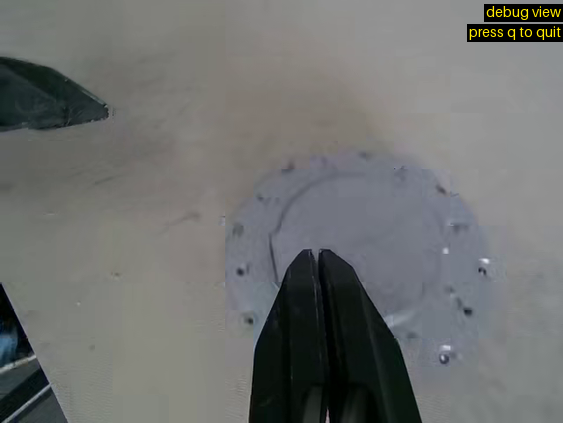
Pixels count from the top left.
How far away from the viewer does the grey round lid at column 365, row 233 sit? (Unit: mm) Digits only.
121
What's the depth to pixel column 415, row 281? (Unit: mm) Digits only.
125
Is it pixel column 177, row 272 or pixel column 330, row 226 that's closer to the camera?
pixel column 330, row 226
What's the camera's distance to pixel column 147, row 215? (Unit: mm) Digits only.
176
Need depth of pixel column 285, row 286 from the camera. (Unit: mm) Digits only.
80
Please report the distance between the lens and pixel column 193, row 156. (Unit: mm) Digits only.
193
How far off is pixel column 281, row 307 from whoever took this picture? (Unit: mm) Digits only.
74
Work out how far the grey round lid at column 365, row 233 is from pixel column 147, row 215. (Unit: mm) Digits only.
111
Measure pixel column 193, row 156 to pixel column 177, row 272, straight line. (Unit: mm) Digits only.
68
